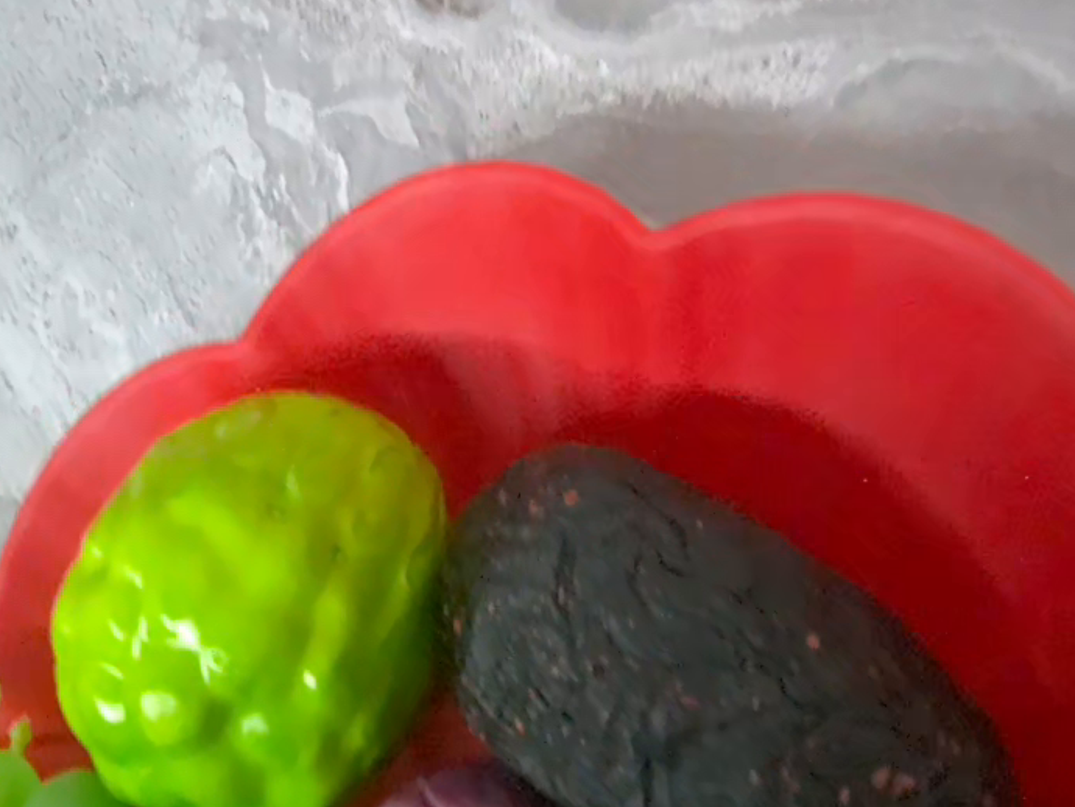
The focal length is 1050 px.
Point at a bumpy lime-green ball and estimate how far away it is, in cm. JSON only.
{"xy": [239, 625], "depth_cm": 15.7}
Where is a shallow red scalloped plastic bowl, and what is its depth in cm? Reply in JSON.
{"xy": [831, 352], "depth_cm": 16.7}
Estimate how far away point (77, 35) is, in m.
0.371
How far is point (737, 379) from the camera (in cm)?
18.1
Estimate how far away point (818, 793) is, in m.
0.136
